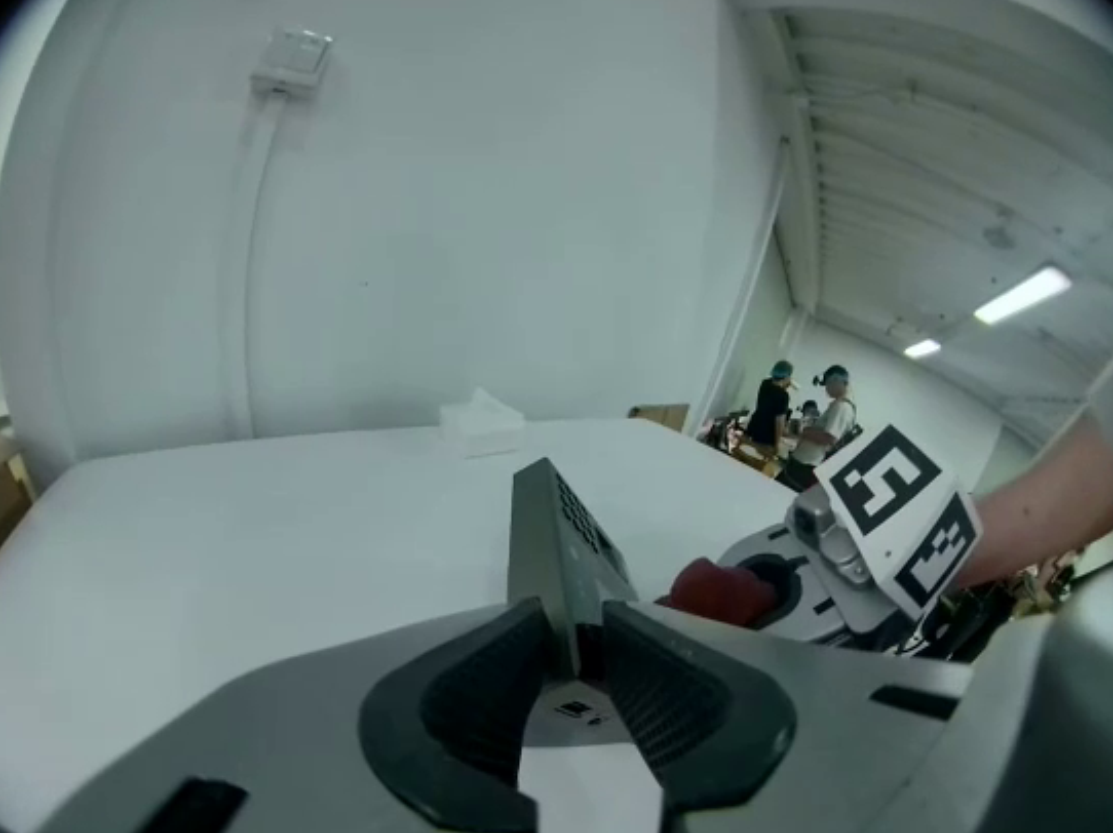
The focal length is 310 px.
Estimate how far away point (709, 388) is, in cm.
171.6
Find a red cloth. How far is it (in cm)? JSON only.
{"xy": [717, 591], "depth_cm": 16.4}
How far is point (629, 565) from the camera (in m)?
0.31
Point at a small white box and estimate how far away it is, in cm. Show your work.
Pixel: (475, 427)
Opposite edges: (442, 427), (522, 416)
Size in the image = sqrt((522 - 442)^2 + (427 - 416)^2) = 81 px
True size ≈ 11.4 cm
Distance = focal length * true size / size in the image = 310 * 11.4 / 81 = 43.6 cm
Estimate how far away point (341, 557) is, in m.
0.22
